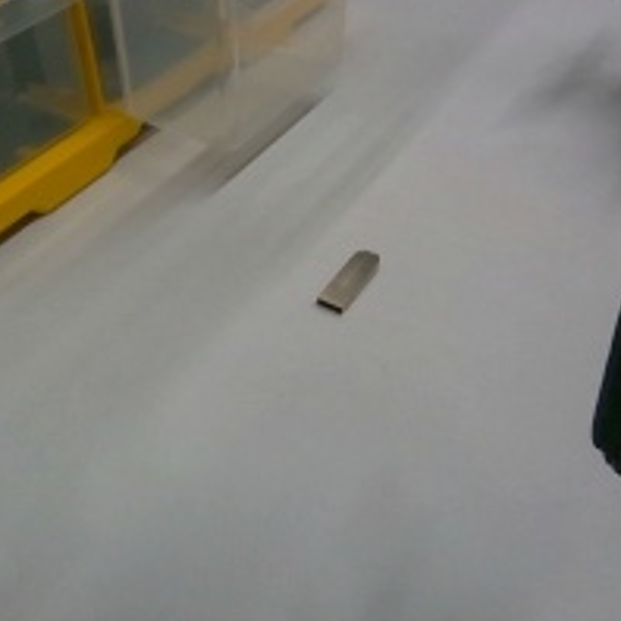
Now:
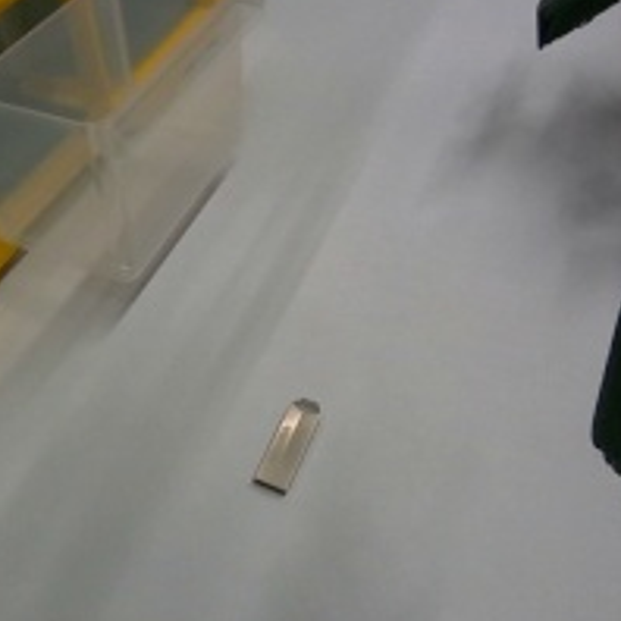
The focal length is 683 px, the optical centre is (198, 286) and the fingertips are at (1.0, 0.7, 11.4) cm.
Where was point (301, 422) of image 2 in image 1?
[362, 267]
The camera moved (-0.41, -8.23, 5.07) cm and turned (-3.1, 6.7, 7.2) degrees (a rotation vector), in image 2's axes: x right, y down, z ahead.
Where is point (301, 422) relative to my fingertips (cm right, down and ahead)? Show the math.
In image 1: (362, 267)
Lens distortion: small
Corrected for the turn = (362, 267) rotated by (3.1, -6.7, -7.2) degrees = (274, 216)
Shift in y = 216 - 422 = -206 px
Pixels from centre = 216 - 286 = -70 px
Depth = (focal length * move down - pixels from centre * move ahead) / shift = (683 * (-8.23) - (-70) * 5.07) / (-206) = (-5621.09 - (-354.9)) / (-206) = -5266.19 / (-206) = 25.6 cm
Right of the camera = (x - centre x) * depth / focal length = (301 - 198) * 25.6 / 683 = 3.9 cm
Down from the camera = (y - centre y) * depth / focal length = (422 - 286) * 25.6 / 683 = 5.1 cm
From the fingertips = (right, down, depth) - fingertips = (3.9, 5.1, 25.6) - (1.0, 0.7, 11.4) = (2.9, 4.4, 14.2) cm
Between the fingers? no
